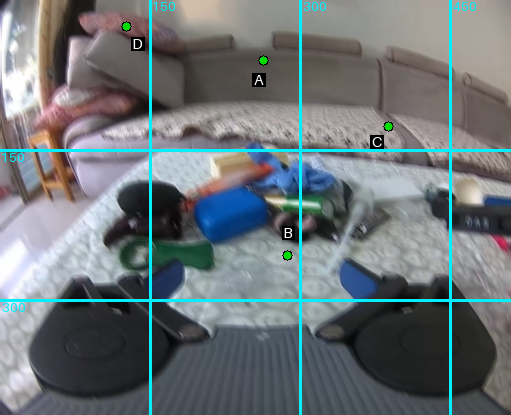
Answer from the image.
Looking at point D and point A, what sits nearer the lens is point D.
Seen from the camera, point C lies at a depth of 87.7 cm.
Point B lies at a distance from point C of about 91.7 cm.
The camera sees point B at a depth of 22.3 cm.
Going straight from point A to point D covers 84.1 cm.
